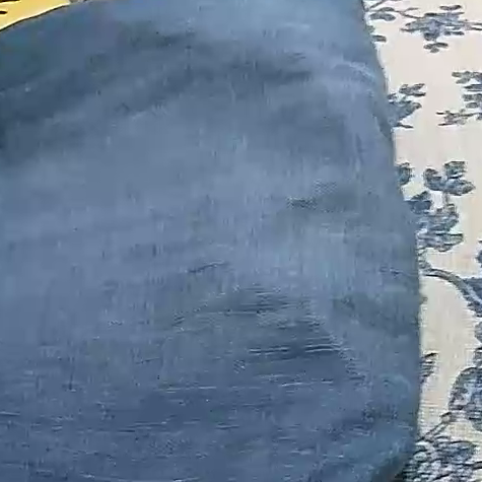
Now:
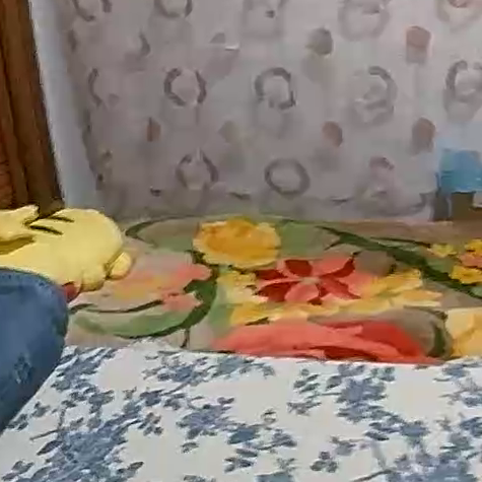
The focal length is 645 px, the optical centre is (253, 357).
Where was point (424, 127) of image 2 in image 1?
out of view
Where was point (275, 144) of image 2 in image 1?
out of view
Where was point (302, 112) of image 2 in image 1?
out of view
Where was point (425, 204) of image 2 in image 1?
out of view
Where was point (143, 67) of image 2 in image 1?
out of view
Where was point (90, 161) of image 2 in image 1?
out of view
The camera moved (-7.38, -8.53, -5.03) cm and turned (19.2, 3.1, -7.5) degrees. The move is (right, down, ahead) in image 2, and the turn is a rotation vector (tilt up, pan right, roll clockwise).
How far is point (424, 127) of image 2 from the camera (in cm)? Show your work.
In image 1: out of view, so can't triangulate
Estimated depth ≈ 183.2 cm
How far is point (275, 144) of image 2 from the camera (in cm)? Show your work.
In image 1: out of view, so can't triangulate
Estimated depth ≈ 198.9 cm
